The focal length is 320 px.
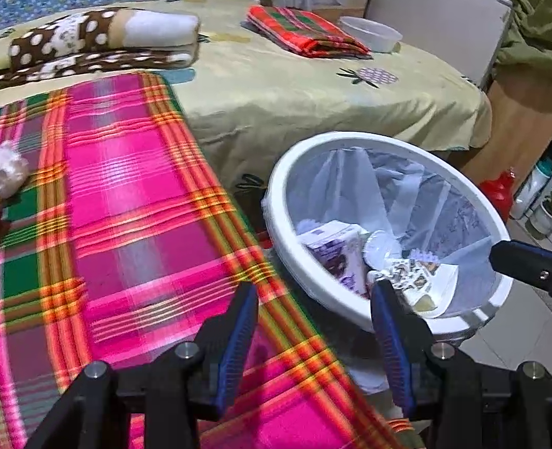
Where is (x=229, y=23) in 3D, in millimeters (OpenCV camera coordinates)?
(-172, -657, 900)

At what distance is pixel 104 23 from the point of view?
1.646ft

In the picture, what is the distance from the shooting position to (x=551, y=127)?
701 mm

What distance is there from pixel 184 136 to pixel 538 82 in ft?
3.475

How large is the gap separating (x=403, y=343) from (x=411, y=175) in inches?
12.45

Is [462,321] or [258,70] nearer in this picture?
[462,321]

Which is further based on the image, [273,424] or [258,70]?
[258,70]

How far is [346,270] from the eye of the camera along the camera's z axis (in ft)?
0.922

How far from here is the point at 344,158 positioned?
1.140 feet

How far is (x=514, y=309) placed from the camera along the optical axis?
31.92 inches

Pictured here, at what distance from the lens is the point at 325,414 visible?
15.0 cm

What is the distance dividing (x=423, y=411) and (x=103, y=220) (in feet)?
0.752

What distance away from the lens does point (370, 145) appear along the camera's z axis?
1.142ft

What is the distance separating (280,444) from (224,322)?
0.092 m

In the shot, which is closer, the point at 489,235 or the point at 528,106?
the point at 489,235

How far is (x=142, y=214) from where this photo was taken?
225 mm

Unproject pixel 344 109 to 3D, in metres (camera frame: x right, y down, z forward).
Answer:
(0.135, -0.230, 0.603)

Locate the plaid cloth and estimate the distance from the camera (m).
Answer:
(121, 223), 0.217 m
